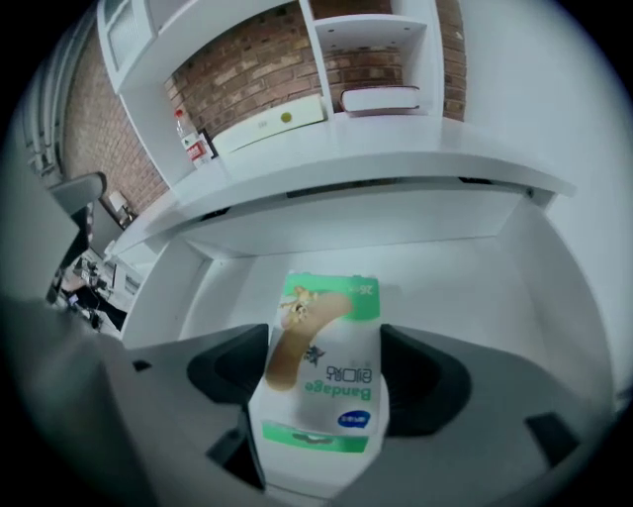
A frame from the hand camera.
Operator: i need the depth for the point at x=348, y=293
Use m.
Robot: 0.097 metres
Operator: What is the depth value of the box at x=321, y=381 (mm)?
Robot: 66 millimetres
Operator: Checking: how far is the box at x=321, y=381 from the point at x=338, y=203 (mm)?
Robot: 145 millimetres
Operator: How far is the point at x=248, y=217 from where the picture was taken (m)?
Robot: 0.169 metres
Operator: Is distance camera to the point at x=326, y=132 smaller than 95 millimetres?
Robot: No
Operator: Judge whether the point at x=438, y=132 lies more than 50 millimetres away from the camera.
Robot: Yes
